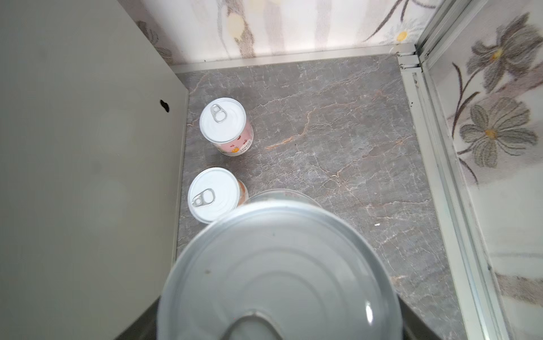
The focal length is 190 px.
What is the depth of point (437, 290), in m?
0.276
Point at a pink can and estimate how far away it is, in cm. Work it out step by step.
Location: (225, 125)
Opposite edges: (204, 136), (247, 118)
Size in the image = √((247 - 204)² + (136 - 118)²) = 47 px
True size ≈ 7.2 cm
Distance = focal length × true size / size in the image = 190 × 7.2 / 47 = 29.1 cm
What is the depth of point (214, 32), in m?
0.387
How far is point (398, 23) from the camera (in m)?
0.383
